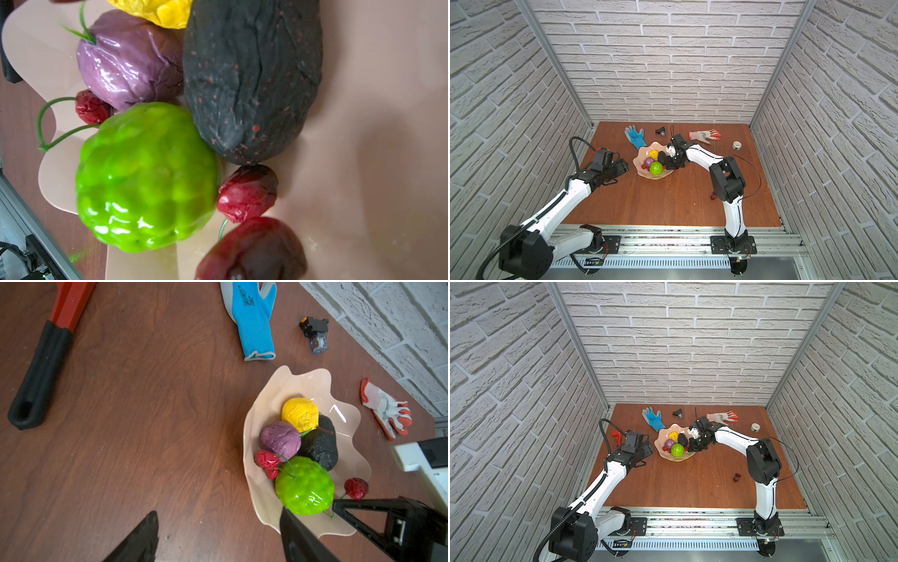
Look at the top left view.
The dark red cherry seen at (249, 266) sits 6.9 cm from the camera.
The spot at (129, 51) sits 10.9 cm from the camera.
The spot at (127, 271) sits 13.6 cm from the camera.
